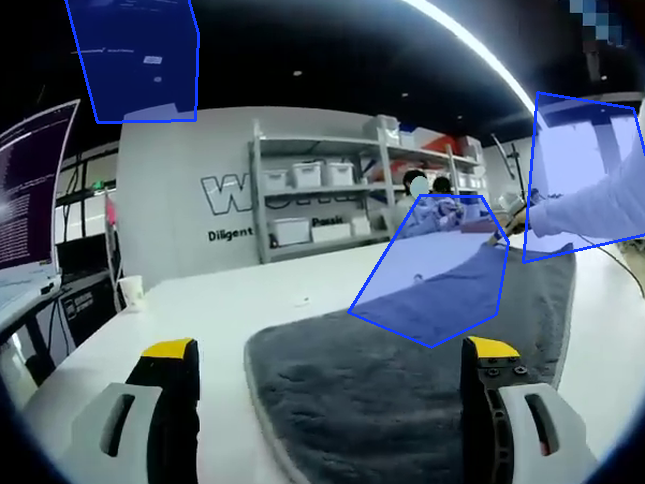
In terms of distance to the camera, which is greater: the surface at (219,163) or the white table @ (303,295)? The surface at (219,163)
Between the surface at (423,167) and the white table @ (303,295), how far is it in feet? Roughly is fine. Approximately 13ft
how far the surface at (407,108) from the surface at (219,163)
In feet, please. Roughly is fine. Approximately 10ft
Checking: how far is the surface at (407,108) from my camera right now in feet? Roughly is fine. Approximately 10ft
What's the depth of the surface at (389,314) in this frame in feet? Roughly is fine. Approximately 1ft
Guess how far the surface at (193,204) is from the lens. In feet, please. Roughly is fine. Approximately 7ft
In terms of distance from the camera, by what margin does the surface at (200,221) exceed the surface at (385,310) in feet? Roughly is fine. Approximately 7ft
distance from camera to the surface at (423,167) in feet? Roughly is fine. Approximately 12ft
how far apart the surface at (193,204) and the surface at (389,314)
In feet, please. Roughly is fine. Approximately 8ft
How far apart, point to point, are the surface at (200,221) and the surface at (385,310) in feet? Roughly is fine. Approximately 8ft
